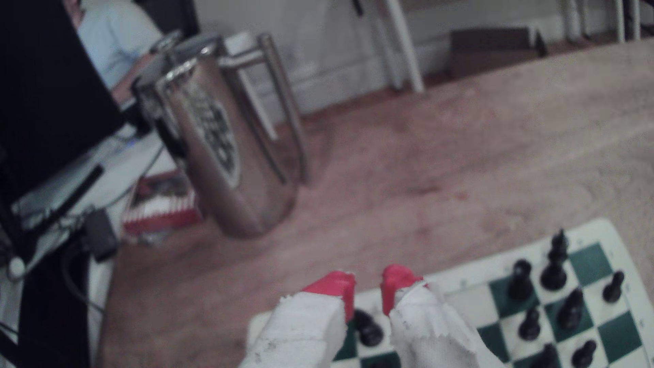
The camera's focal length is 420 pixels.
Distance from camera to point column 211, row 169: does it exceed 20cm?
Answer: yes
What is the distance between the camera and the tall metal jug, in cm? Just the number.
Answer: 37.6
